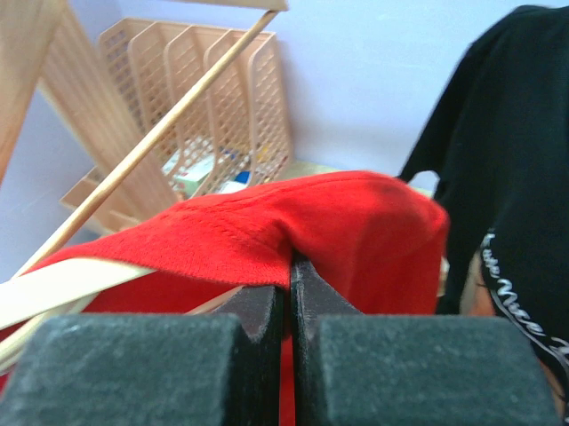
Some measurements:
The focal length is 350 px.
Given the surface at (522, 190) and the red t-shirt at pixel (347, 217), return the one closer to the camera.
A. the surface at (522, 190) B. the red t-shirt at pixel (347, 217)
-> B
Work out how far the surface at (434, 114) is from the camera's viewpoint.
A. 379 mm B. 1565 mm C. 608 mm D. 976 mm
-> A
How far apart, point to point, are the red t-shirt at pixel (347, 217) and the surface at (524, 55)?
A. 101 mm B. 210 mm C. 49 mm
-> B
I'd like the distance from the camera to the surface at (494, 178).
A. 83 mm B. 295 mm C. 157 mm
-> B
